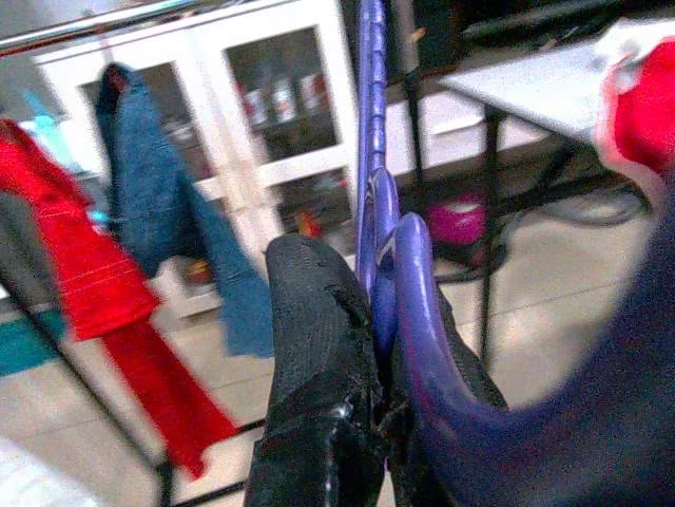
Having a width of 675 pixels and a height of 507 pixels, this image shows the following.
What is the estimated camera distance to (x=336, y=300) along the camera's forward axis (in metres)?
0.069

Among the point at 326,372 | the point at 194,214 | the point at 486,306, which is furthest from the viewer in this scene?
the point at 486,306

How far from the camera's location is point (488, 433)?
0.062 metres

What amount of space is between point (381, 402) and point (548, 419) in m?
0.024

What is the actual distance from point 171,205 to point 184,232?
51mm

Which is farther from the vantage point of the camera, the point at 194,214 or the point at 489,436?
the point at 194,214

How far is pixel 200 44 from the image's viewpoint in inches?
39.09

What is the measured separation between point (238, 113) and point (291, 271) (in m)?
1.091

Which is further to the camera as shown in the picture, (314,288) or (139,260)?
(139,260)

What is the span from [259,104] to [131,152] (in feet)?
2.103

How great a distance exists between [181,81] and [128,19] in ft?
1.674

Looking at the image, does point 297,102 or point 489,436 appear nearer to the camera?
point 489,436

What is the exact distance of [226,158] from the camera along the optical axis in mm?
1139

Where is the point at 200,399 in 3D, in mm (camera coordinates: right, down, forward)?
(-235, 270, 756)

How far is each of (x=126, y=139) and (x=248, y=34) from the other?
23.92 inches

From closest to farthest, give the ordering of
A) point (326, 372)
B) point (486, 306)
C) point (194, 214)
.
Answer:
point (326, 372) < point (194, 214) < point (486, 306)

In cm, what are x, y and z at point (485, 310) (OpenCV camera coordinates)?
(30.9, 12.6, 86.3)

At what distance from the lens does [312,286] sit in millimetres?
72

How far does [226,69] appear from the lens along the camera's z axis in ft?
3.376

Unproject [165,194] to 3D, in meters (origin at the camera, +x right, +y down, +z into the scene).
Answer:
(-0.207, -0.065, 0.524)

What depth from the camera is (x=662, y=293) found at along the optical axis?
0.055 m

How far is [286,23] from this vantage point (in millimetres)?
995

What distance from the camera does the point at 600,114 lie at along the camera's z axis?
0.445 m
